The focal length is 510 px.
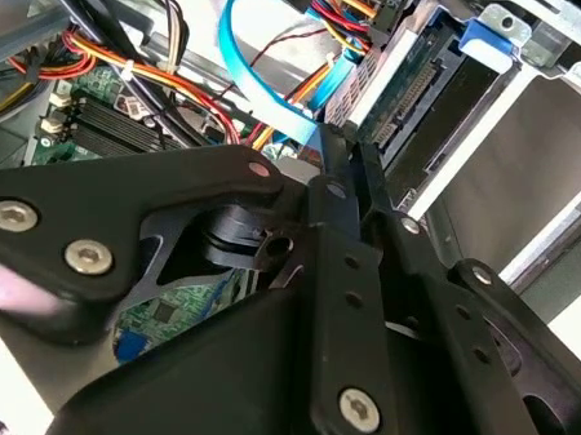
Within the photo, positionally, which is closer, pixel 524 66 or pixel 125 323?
pixel 524 66

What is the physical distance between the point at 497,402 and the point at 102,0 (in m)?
0.214

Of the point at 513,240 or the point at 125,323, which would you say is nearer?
the point at 513,240

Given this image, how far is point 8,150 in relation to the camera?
0.346 m

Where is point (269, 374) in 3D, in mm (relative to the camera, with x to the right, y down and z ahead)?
(-3, 22, 74)

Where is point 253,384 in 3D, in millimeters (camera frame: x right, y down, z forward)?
(-5, 23, 71)

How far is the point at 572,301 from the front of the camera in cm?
18.8

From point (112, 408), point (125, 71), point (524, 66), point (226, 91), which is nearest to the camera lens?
point (112, 408)

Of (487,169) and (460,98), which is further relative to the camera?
(487,169)

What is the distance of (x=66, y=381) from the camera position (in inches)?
2.69

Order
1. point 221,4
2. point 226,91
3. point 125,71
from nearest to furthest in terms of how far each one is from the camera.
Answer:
point 125,71 < point 221,4 < point 226,91

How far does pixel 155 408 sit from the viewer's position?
0.062 meters

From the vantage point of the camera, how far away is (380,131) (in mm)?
184

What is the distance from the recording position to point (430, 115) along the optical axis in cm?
17.6

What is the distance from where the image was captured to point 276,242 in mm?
112

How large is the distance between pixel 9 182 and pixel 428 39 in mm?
138

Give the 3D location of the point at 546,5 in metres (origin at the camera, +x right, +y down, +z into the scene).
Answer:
(0.072, -0.060, 0.138)

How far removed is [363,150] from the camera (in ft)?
0.509

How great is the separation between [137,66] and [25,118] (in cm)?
17.0

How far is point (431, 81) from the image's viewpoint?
0.556 feet

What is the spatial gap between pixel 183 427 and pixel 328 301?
0.096 feet
